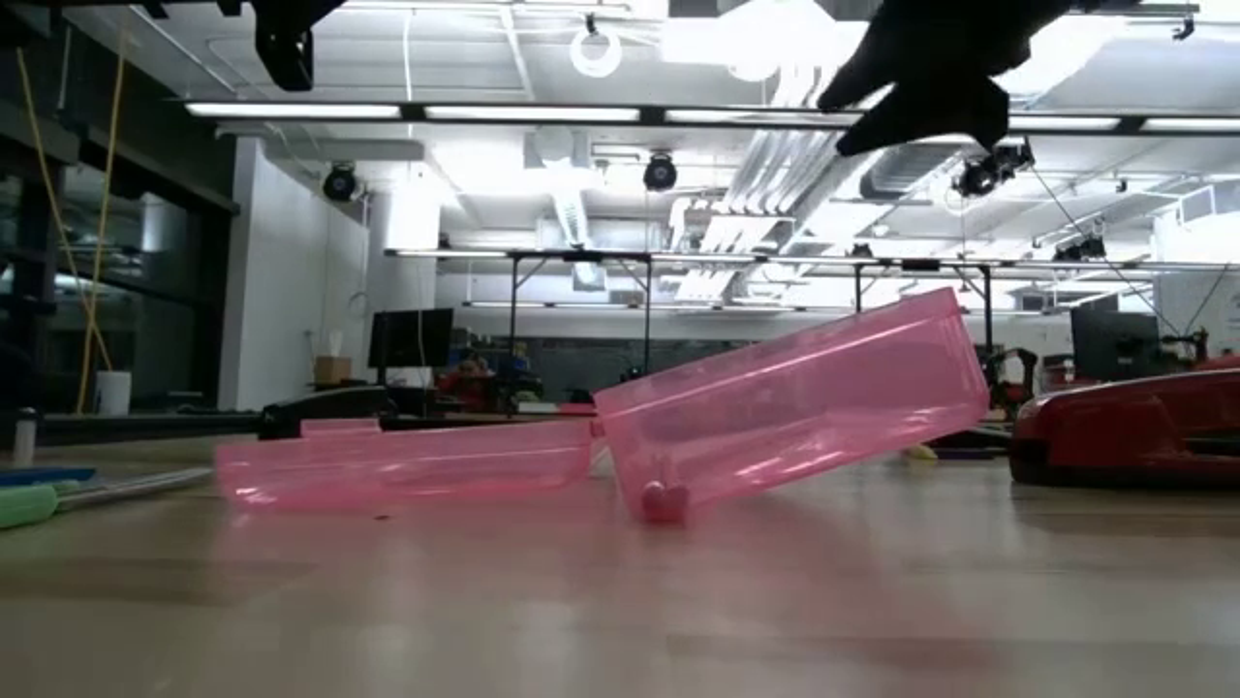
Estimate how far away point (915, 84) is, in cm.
38.5
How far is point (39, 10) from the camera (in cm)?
37.1
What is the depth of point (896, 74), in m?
0.330
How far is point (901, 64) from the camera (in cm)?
32.6
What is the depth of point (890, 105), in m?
0.388
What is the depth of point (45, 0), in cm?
37.7
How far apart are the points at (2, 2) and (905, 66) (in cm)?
48.7
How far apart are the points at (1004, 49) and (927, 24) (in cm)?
5.8
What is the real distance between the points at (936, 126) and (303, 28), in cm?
40.8
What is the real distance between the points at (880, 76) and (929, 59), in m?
0.023
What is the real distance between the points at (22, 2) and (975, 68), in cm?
54.7
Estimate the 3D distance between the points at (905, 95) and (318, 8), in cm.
37.7
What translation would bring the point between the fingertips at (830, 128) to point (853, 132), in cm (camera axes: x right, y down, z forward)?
1.9, -0.3, 1.5
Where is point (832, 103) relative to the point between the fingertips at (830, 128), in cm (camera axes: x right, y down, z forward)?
-0.7, -0.5, -2.5
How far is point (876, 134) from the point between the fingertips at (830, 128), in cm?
3.2
